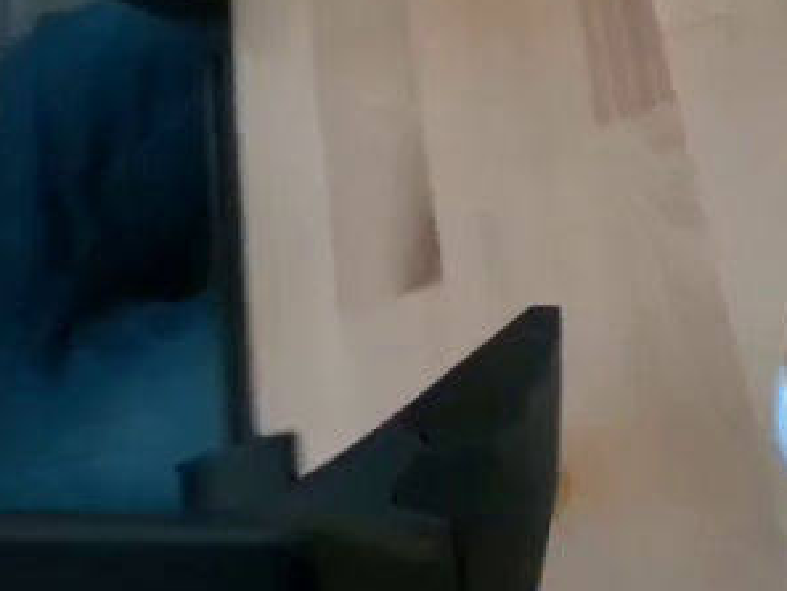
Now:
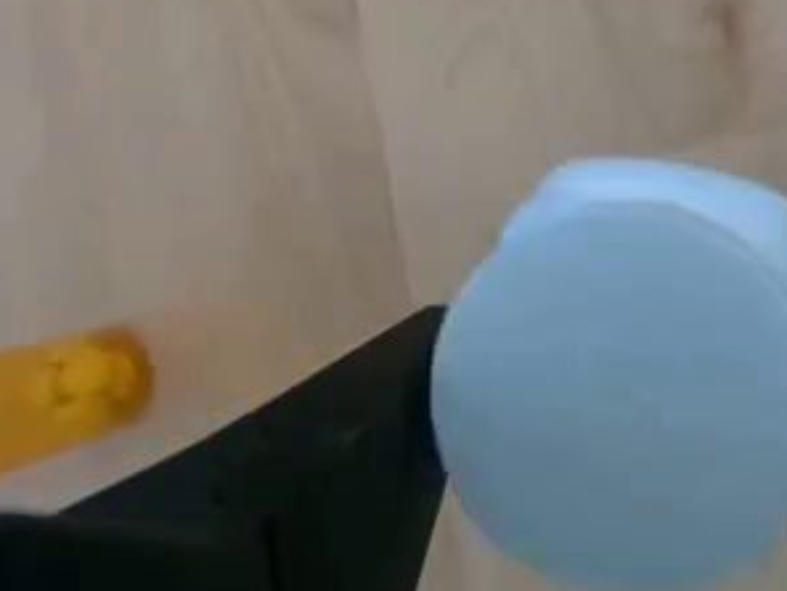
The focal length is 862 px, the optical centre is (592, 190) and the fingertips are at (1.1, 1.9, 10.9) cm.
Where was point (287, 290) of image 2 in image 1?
[663, 413]
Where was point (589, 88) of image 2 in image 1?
out of view
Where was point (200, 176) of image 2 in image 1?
[599, 333]
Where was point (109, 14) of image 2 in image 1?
[534, 223]
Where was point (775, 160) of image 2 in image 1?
out of view
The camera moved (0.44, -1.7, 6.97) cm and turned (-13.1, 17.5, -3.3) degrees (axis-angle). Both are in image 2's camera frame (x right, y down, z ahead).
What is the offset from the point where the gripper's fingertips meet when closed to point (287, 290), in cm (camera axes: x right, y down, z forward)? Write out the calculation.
Match in image 1: (663, 413)
Lens distortion: small
Without the rotation = (663, 413) rotated by (13.1, -17.5, 3.3) degrees = (390, 209)
Shift in x = 390 − 287 = 103 px
Pixels from centre = 390 − 592 = -202 px
Depth = (focal length × move right − pixels from centre × move ahead) / shift = (862 × 0.44 − (-202) × 6.97) / 103 = (379.28 − (-1407.94)) / 103 = 1787.22 / 103 = 17.4 cm
Right of the camera = (x − centre x) × depth / focal length = (287 − 592) × 17.4 / 862 = -6.2 cm
Down from the camera = (y − centre y) × depth / focal length = (290 − 190) × 17.4 / 862 = 2.0 cm
From the fingertips = (right, down, depth) − fingertips = (-6.2, 2.0, 17.4) − (1.1, 1.9, 10.9) = (-7.3, 0.1, 6.5) cm
Would the fingertips close on that exact spot? no
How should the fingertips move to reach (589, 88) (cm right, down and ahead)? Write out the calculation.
Match in image 1: out of view, so can't triangulate
Depth by eye ≈ 16.7 cm
Right of the camera = (x − centre x) × depth / focal length = (589 − 592) × 16.7 / 862 = -0.1 cm
Down from the camera = (y − centre y) × depth / focal length = (88 − 190) × 16.7 / 862 = -2.0 cm
From the fingertips = (right, down, depth) − fingertips = (-0.1, -2.0, 16.7) − (1.1, 1.9, 10.9) = (-1.2, -3.9, 5.8) cm
Would the fingertips close on that exact spot? no
